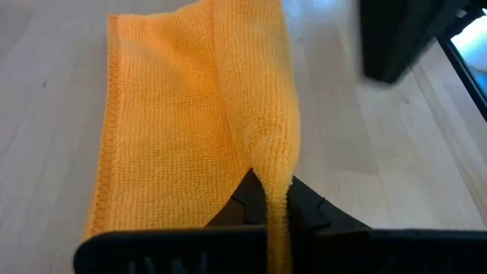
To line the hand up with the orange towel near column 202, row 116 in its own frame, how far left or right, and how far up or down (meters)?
Left 0.034 meters / up 0.021 meters
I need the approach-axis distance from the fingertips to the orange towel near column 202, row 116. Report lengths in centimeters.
3.5 centimeters
